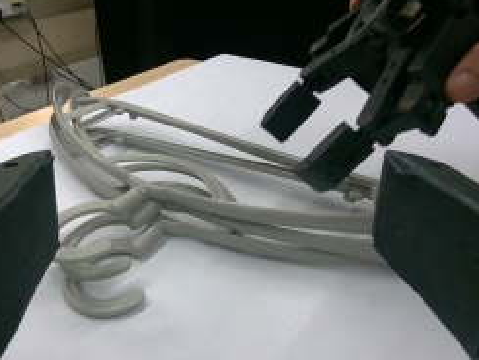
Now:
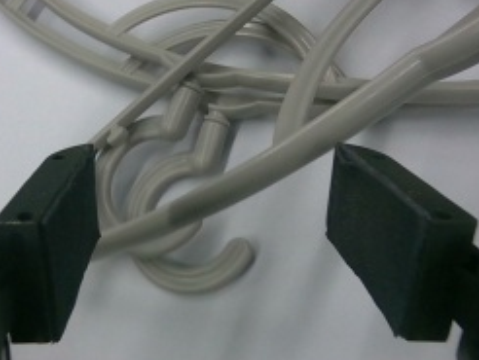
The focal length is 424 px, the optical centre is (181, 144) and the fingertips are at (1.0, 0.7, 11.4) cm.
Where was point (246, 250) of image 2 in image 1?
[141, 295]
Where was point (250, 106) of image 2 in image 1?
[180, 223]
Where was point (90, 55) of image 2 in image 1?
[98, 182]
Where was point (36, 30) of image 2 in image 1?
[73, 164]
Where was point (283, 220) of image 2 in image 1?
[175, 284]
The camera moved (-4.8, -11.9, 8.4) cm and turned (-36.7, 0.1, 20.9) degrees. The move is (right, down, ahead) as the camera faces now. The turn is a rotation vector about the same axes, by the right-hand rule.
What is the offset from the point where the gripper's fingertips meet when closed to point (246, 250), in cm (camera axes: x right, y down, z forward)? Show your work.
Match in image 1: (141, 295)
Lens distortion: small
With the camera's turn undone = (141, 295) rotated by (36.7, -0.1, -20.9) degrees = (146, 24)
Disparity in y = 24 - 250 = -226 px
Pixels from centre = 24 - 144 = -120 px
Depth = (focal length * move down - pixels from centre * move ahead) / disparity = (424 * (-11.9) - (-120) * 8.4) / (-226) = (-5045.6 - (-1008)) / (-226) = -4037.6 / (-226) = 17.9 cm
Right of the camera = (x - centre x) * depth / focal length = (246 - 181) * 17.9 / 424 = 2.7 cm
Down from the camera = (y - centre y) * depth / focal length = (250 - 144) * 17.9 / 424 = 4.5 cm
Offset = (right, down, depth) - fingertips = (2.7, 4.5, 17.9) - (1.0, 0.7, 11.4) = (1.7, 3.8, 6.5) cm
Would the fingertips close on that exact spot? no
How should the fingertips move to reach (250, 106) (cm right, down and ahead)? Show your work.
Match in image 1: (180, 223)
Lens distortion: small
With the camera's turn undone = (180, 223) rotated by (36.7, -0.1, -20.9) degrees = (156, -63)
Disparity in y = -63 - 106 = -169 px
Pixels from centre = -63 - 144 = -207 px
Depth = (focal length * move down - pixels from centre * move ahead) / disparity = (424 * (-11.9) - (-207) * 8.4) / (-169) = (-5045.6 - (-1738.8)) / (-169) = -3306.8 / (-169) = 19.6 cm
Right of the camera = (x - centre x) * depth / focal length = (250 - 181) * 19.6 / 424 = 3.2 cm
Down from the camera = (y - centre y) * depth / focal length = (106 - 144) * 19.6 / 424 = -1.8 cm
Offset = (right, down, depth) - fingertips = (3.2, -1.8, 19.6) - (1.0, 0.7, 11.4) = (2.2, -2.5, 8.2) cm
Would the fingertips close on that exact spot? no
